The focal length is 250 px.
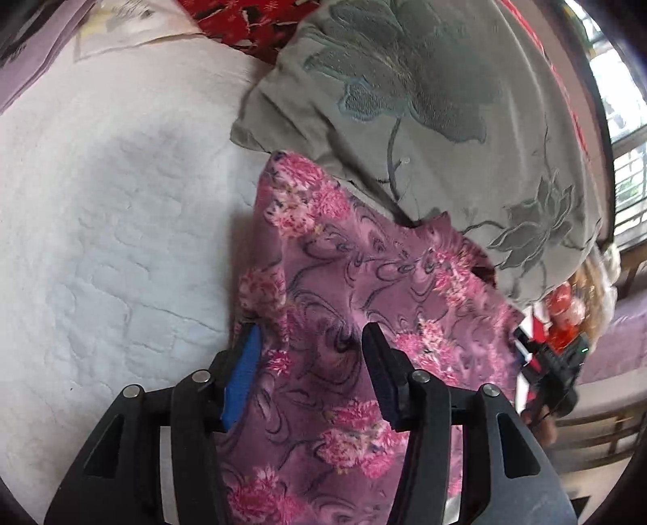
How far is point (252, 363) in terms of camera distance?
0.318 feet

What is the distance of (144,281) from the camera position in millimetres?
109

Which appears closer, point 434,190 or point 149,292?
point 149,292

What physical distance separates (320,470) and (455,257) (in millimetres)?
230

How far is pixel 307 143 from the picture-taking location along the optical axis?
0.197m

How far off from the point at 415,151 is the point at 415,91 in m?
0.060

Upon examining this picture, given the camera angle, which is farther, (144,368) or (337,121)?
(337,121)

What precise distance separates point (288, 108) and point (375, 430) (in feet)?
0.790

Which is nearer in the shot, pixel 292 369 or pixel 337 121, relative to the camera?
pixel 292 369

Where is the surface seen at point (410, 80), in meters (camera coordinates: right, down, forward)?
(0.087, -0.165, 0.166)

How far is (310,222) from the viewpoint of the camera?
138mm

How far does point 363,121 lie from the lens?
18.9 centimetres

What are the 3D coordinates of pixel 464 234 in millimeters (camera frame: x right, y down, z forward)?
(169, -35, 241)

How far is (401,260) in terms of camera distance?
0.600ft

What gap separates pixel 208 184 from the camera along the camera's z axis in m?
0.144

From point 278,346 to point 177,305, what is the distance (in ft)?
0.188

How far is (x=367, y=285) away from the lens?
0.158m

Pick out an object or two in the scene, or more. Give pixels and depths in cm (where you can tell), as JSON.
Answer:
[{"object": "window", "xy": [625, 133]}, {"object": "grey embroidered cushion", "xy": [425, 121], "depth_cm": 19.0}]
